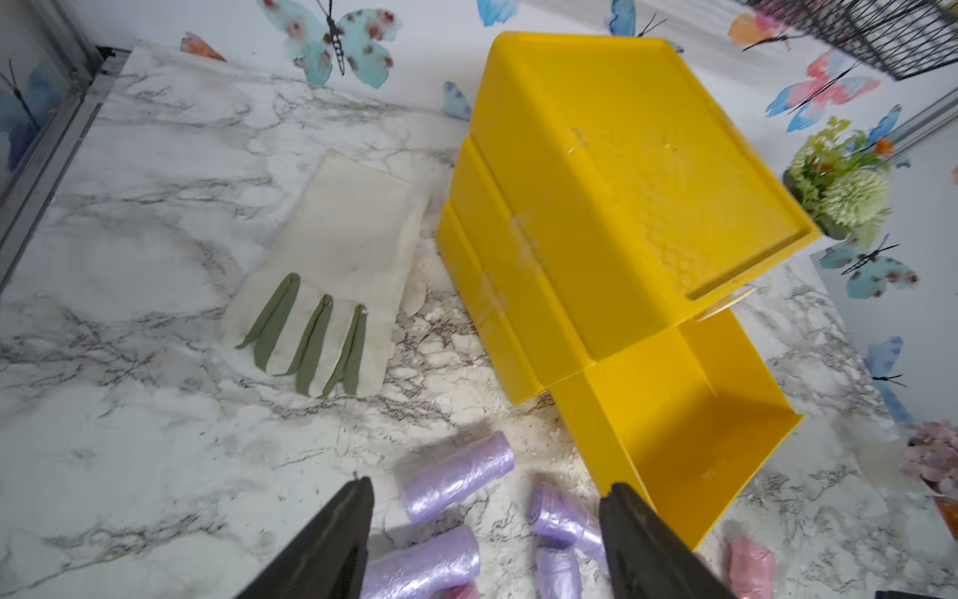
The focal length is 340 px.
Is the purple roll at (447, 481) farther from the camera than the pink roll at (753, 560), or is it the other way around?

pink roll

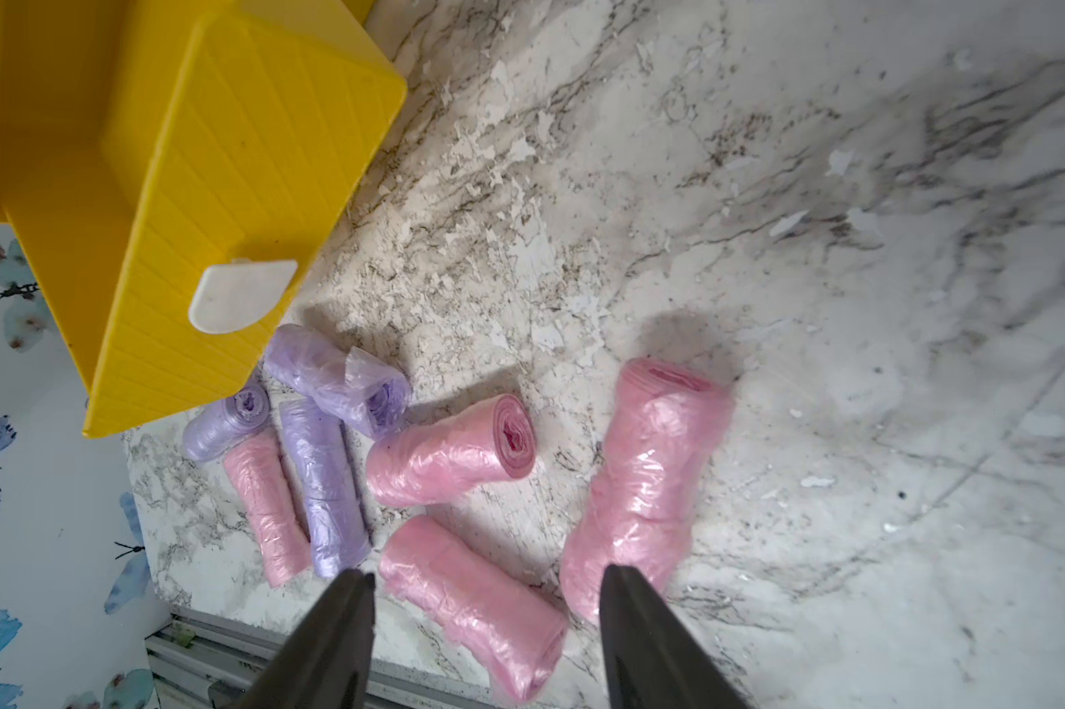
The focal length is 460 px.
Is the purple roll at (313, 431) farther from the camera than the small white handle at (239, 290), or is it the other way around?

purple roll

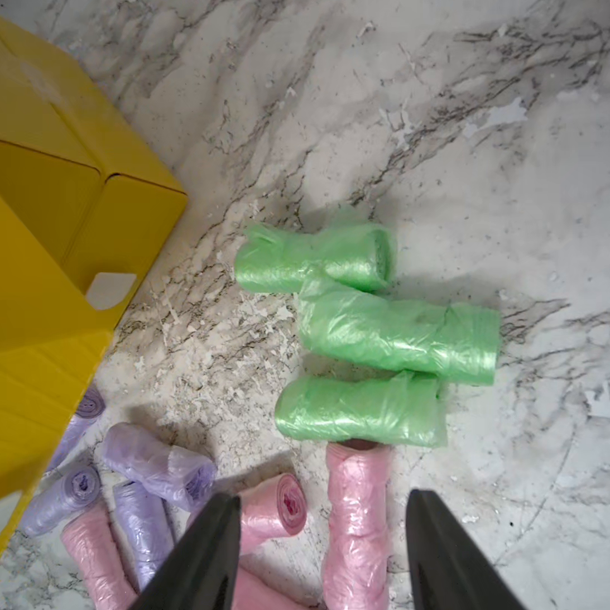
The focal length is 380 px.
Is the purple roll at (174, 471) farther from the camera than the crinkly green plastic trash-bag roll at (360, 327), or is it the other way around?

purple roll

